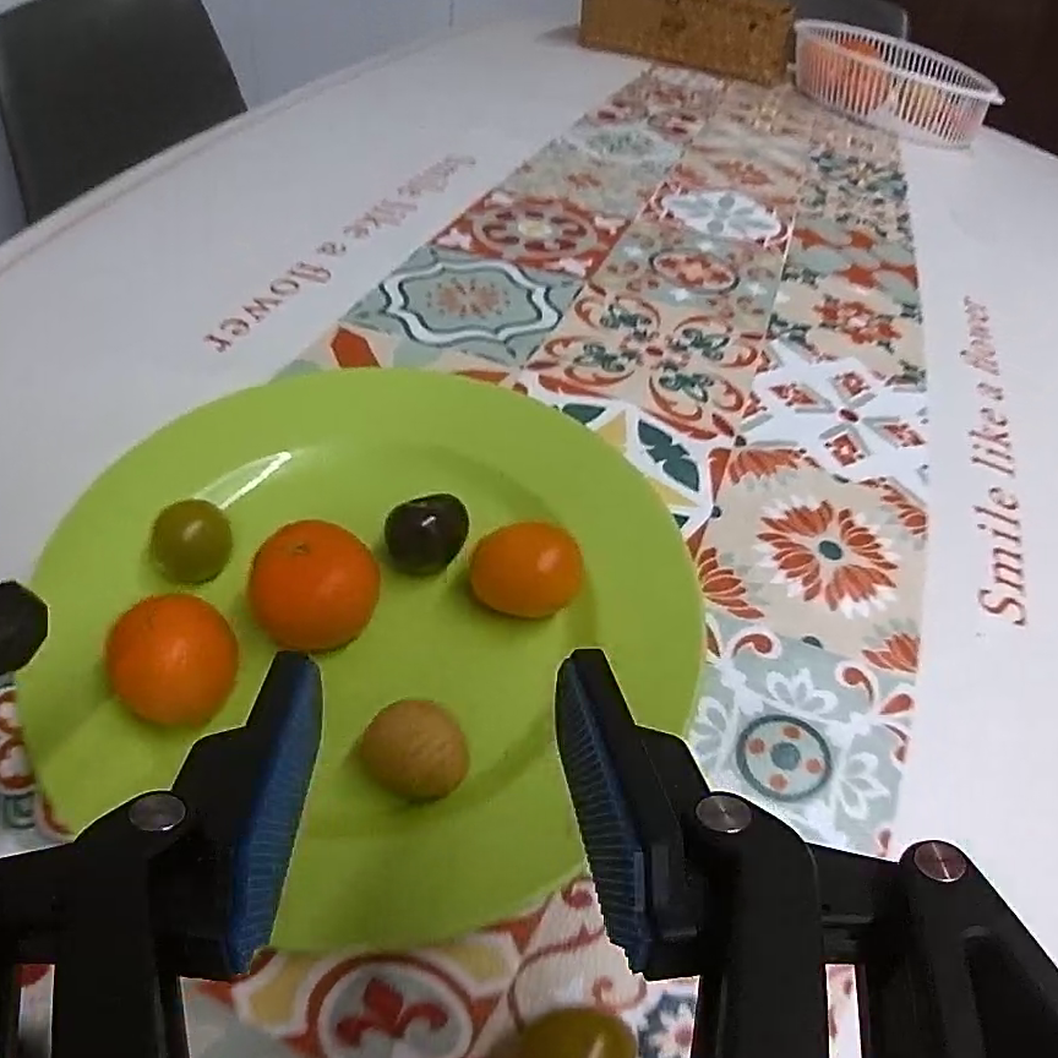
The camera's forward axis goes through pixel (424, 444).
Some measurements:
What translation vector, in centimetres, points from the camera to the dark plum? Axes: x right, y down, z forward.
(-0.4, 2.1, 24.0)
